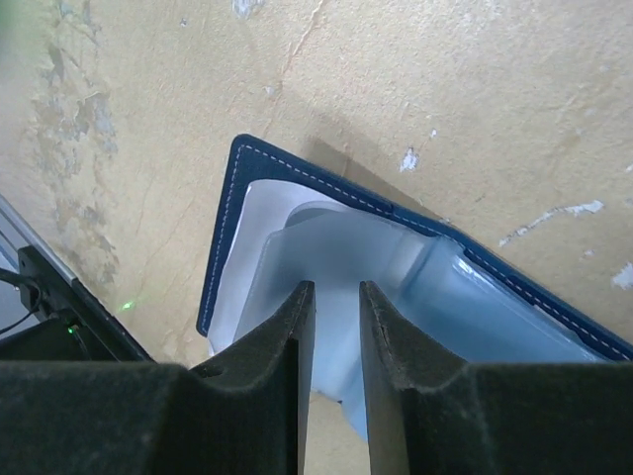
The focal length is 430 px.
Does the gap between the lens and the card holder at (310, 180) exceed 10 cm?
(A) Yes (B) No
A
